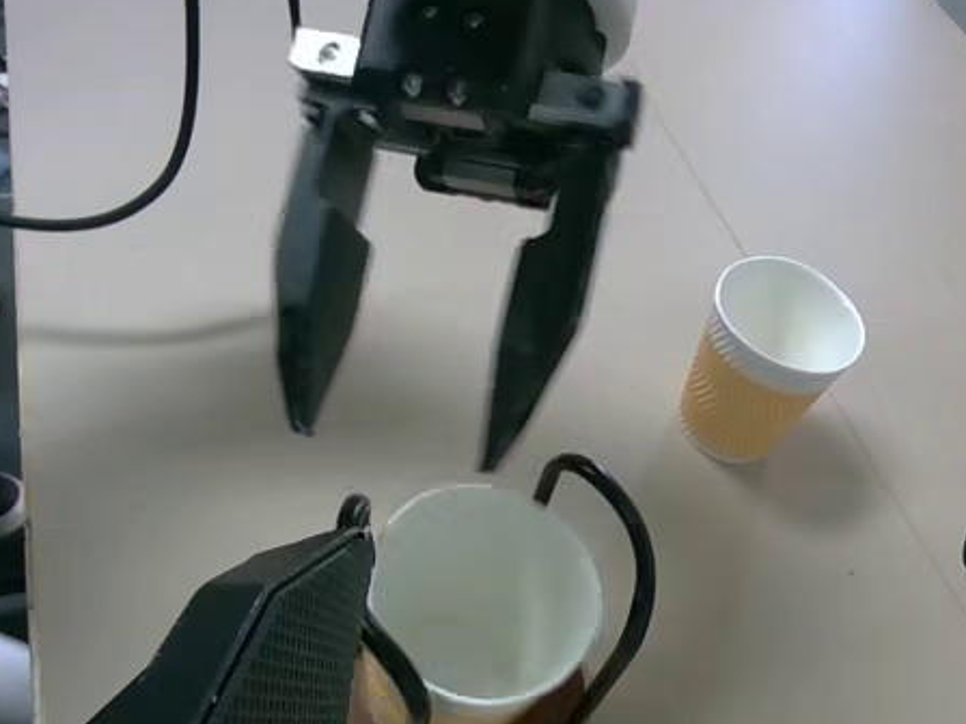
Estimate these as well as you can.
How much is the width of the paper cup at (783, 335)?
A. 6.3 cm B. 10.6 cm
A
